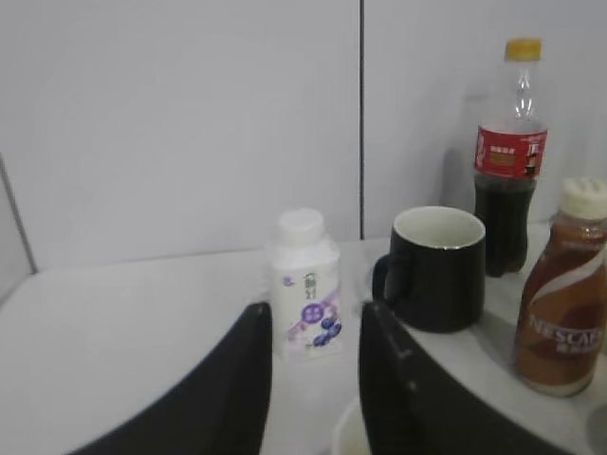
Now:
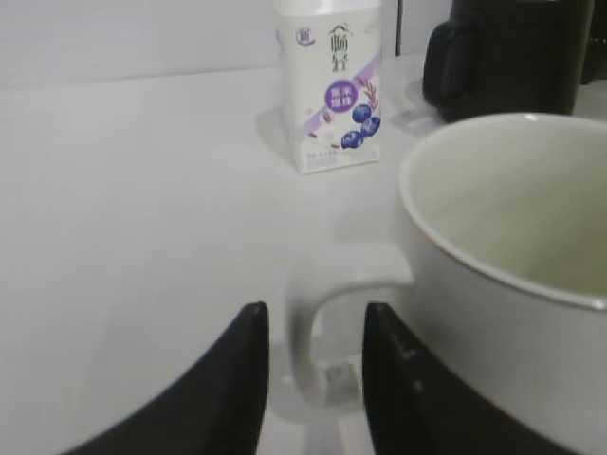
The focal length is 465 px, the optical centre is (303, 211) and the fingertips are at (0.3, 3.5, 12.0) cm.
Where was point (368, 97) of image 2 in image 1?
[332, 312]
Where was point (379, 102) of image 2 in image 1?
[339, 314]
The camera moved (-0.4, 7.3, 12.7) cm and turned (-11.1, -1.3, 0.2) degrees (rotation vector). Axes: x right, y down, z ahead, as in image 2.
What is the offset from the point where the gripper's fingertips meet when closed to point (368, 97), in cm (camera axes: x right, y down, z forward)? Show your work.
Same point in image 1: (332, 312)
Lens distortion: small
Without the rotation = (332, 312) rotated by (11.1, 1.3, -0.2) degrees = (342, 220)
Shift in y = 220 - 97 = 123 px
Pixels from centre = 220 - 211 = 9 px
Depth = (focal length · move down - pixels from centre · move ahead) / shift = (465 · 7.3 - 9 · 12.7) / 123 = (3394.5 - 114.3) / 123 = 3280.2 / 123 = 26.7 cm
Right of the camera = (x - centre x) · depth / focal length = (368 - 303) · 26.7 / 465 = 3.7 cm
Down from the camera = (y - centre y) · depth / focal length = (97 - 211) · 26.7 / 465 = -6.5 cm
Offset = (right, down, depth) - fingertips = (3.7, -6.5, 26.7) - (0.3, 3.5, 12.0) = (3.4, -10.0, 14.7) cm
Between the fingers? no
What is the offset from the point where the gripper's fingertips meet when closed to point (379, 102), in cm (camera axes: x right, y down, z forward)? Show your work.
Same point in image 1: (339, 314)
Lens distortion: small
Without the rotation = (339, 314) rotated by (11.1, 1.3, -0.2) degrees = (349, 222)
Shift in y = 222 - 102 = 120 px
Pixels from centre = 222 - 211 = 11 px
Depth = (focal length · move down - pixels from centre · move ahead) / shift = (465 · 7.3 - 11 · 12.7) / 120 = (3394.5 - 139.7) / 120 = 3254.8 / 120 = 27.1 cm
Right of the camera = (x - centre x) · depth / focal length = (379 - 303) · 27.1 / 465 = 4.4 cm
Down from the camera = (y - centre y) · depth / focal length = (102 - 211) · 27.1 / 465 = -6.4 cm
Offset = (right, down, depth) - fingertips = (4.4, -6.4, 27.1) - (0.3, 3.5, 12.0) = (4.1, -9.9, 15.1) cm
Between the fingers? no
